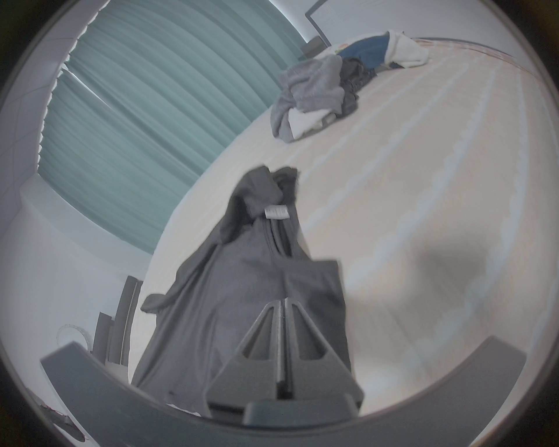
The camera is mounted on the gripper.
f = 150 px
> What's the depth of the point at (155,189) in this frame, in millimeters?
1386 mm.
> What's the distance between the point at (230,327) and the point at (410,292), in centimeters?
17.2 cm.
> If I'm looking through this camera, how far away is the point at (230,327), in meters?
0.142 m.
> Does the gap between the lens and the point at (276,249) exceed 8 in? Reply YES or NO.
NO.
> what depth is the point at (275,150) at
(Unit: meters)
0.343 m.
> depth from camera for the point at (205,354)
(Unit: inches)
5.7 in.
